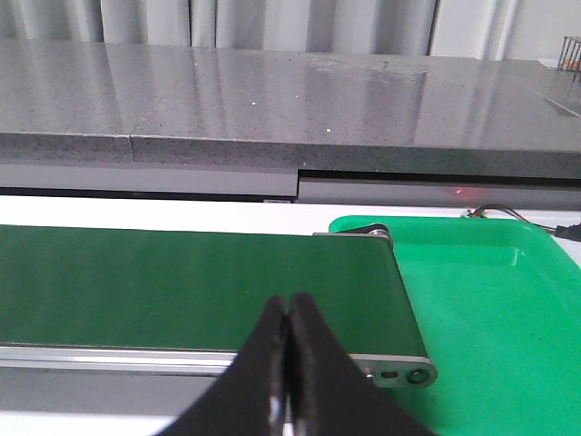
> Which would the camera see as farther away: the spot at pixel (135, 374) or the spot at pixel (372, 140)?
spot at pixel (372, 140)
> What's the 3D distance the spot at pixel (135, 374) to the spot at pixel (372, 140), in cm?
41.9
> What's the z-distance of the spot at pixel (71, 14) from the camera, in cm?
109.2
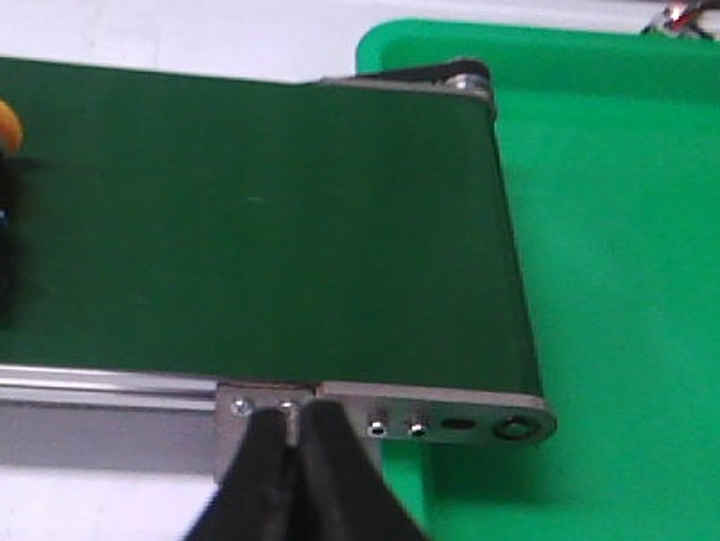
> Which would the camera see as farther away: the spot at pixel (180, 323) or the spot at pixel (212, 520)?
spot at pixel (180, 323)
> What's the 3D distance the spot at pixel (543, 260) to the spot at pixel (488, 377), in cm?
14.3
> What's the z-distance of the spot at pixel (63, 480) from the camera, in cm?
32.8
